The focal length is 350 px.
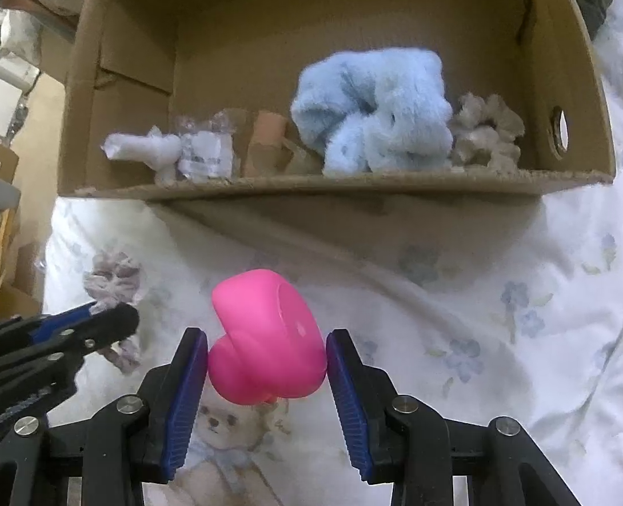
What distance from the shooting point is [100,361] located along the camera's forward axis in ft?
0.790

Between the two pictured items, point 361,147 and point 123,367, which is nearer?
point 361,147

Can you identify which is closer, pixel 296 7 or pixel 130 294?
pixel 130 294

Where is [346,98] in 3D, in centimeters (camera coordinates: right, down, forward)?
(1.9, -7.7, 16.4)

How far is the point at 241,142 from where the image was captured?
0.229 m

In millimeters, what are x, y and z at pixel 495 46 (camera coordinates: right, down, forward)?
(118, -124, 168)

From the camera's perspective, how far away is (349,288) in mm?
192

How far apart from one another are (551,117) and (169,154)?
24.1cm

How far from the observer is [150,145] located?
0.703 ft

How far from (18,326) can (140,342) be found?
0.099 m

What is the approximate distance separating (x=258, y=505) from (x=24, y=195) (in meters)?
1.913

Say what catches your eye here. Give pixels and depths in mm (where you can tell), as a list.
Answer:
- sheet (558,298): 151 mm
- box (347,2): 201 mm
- pink ring (266,339)

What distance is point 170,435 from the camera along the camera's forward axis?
6.7 centimetres

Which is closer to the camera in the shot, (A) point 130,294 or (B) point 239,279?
(B) point 239,279

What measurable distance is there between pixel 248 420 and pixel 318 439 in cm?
4.4

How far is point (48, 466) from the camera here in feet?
0.166

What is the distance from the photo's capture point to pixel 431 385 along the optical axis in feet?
0.540

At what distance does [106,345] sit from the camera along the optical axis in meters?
0.157
